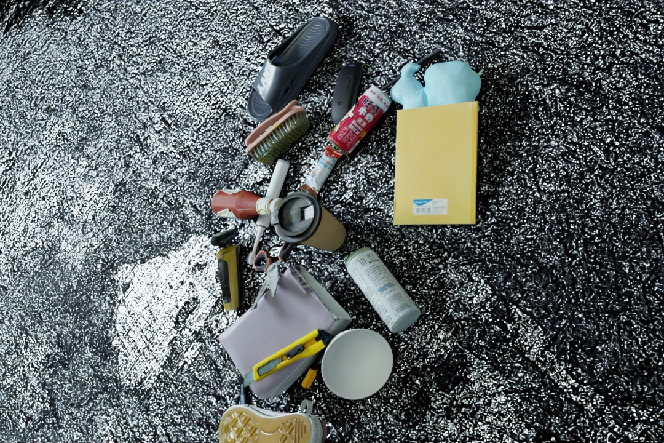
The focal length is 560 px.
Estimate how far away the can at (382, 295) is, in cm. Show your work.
Edges: (353, 252), (409, 327)
True size parallel to the image plane: about 15.6 cm
Apparent size = sqrt((409 - 353)^2 + (327 - 252)^2) = 94 px
Depth = focal length * true size / apparent size = 560 * 15.6 / 94 = 92.9 cm
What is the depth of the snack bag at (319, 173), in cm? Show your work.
Edges: (335, 148), (307, 191)
True size parallel to the image plane: about 9.9 cm
Apparent size = sqrt((335 - 307)^2 + (191 - 148)^2) = 51 px
Depth = focal length * true size / apparent size = 560 * 9.9 / 51 = 108.7 cm
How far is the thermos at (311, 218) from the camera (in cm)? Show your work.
Edges: (283, 197), (335, 250)
True size parallel to the image plane: about 13.1 cm
Apparent size = sqrt((335 - 283)^2 + (250 - 197)^2) = 74 px
Depth = focal length * true size / apparent size = 560 * 13.1 / 74 = 99.1 cm
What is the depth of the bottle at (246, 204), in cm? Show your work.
Edges: (211, 202), (275, 207)
True size parallel to the image plane: about 12.7 cm
Apparent size = sqrt((275 - 211)^2 + (207 - 202)^2) = 64 px
Depth = focal length * true size / apparent size = 560 * 12.7 / 64 = 111.1 cm
